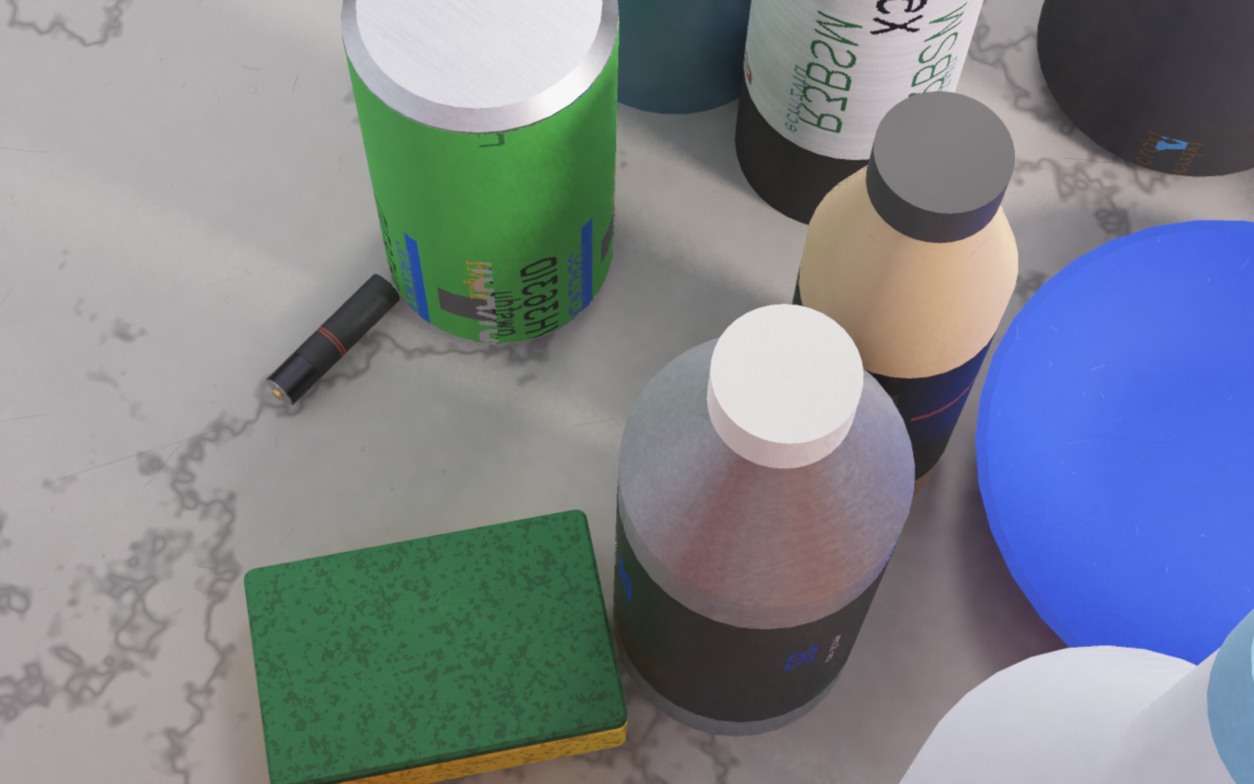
farther one between the battery seen at [333, 339] and the can seen at [490, 155] - the battery
estimated depth of the bottle seen at [754, 520] - 403 millimeters
nearer item, pixel [717, 283] vs pixel [814, 2] - pixel [814, 2]
pixel [592, 645] z distance from camera - 500 millimeters
pixel [675, 301] or pixel [444, 195] nearer camera - pixel [444, 195]
the sponge seen at [436, 656] distance from viewpoint - 498 millimeters
depth to pixel [284, 598] - 503 millimeters
